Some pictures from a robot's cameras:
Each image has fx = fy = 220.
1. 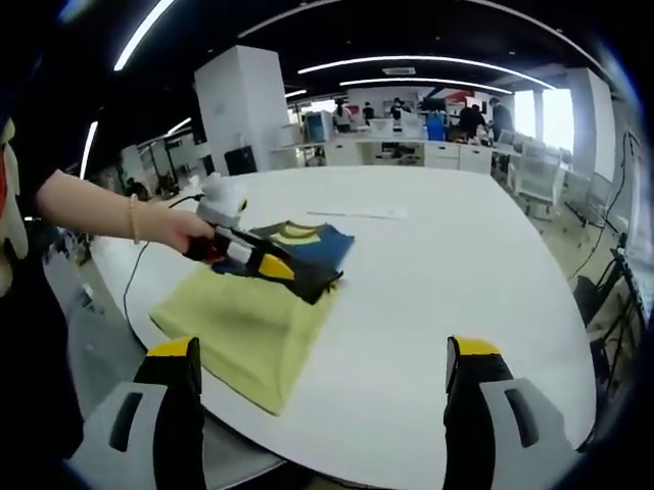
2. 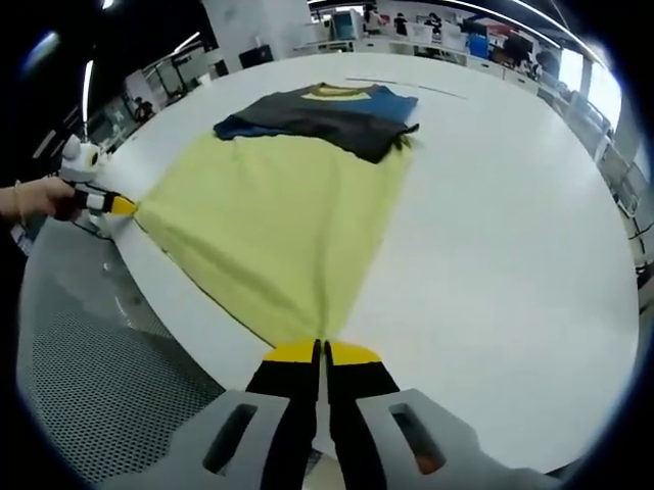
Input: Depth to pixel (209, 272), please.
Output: The camera depth at pixel (209, 272) is 6.5 inches.
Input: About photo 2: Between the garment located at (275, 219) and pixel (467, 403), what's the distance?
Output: As the crow flies, the garment located at (275, 219) to pixel (467, 403) is 7.9 inches.
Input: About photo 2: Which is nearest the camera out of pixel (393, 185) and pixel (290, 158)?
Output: Of pixel (393, 185) and pixel (290, 158), nearest the camera position is pixel (393, 185).
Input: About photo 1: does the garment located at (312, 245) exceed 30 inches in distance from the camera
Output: no
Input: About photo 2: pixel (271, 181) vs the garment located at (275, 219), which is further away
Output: Looking at pixel (271, 181) and the garment located at (275, 219), the one further back is pixel (271, 181).
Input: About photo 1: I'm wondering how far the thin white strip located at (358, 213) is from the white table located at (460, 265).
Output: From the white table located at (460, 265) to the thin white strip located at (358, 213) it is 13.0 inches.
